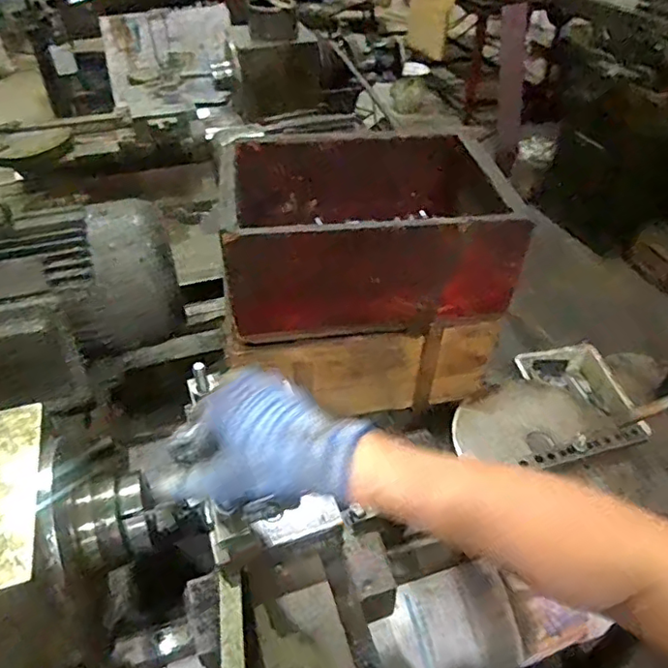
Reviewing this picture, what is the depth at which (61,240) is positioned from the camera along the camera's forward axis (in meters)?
0.66

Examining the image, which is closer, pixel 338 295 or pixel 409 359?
pixel 338 295

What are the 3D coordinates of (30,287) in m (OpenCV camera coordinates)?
(-0.347, -0.054, 0.649)

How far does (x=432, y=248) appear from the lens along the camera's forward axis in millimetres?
648

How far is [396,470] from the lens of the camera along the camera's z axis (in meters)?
0.36

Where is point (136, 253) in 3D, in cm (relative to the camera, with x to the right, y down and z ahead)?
(-23.7, -9.7, 67.9)

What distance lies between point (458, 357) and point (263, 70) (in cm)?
83.5

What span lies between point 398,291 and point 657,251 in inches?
82.06

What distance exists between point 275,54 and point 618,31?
1646 mm

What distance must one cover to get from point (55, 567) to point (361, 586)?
260 mm

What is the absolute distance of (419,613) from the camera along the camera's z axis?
0.60 meters

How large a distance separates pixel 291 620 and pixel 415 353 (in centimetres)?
38.1

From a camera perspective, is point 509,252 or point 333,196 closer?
point 509,252

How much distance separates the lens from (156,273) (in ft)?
2.30

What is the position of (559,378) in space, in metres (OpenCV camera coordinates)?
(0.339, 0.066, 0.855)

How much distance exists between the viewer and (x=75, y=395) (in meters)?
0.66

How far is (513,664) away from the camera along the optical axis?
58.1 cm

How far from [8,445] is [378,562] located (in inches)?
13.10

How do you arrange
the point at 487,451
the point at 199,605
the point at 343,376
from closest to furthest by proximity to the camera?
the point at 199,605 < the point at 487,451 < the point at 343,376

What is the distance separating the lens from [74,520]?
43.8cm

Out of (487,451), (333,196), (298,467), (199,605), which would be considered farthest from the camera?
(333,196)

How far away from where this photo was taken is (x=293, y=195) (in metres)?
0.84

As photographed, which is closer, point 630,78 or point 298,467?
point 298,467
